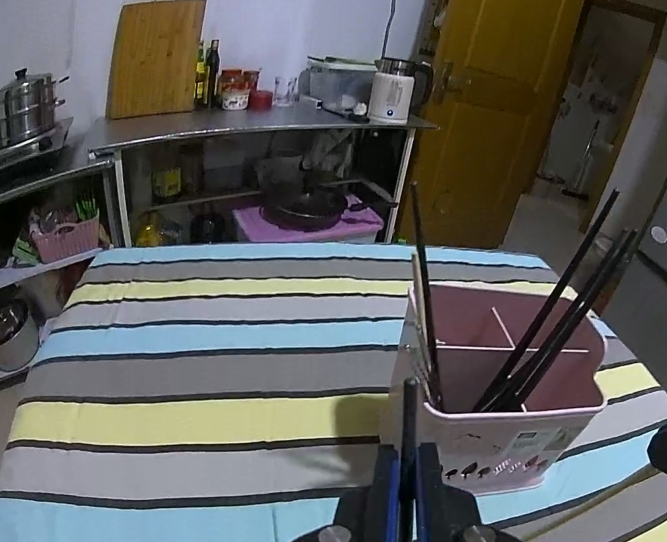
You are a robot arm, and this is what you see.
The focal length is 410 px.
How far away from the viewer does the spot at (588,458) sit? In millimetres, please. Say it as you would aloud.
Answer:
Three hundred four millimetres.
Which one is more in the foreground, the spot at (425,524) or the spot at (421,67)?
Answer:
The spot at (425,524).
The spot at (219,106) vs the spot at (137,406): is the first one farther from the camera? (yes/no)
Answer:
Yes.
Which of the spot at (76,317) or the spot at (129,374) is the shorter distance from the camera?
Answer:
The spot at (129,374).
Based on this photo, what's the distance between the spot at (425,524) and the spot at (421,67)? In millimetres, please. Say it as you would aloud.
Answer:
One thousand four hundred sixty-seven millimetres.
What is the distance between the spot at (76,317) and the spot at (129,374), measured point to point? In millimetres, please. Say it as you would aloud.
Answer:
One hundred thirty-three millimetres.
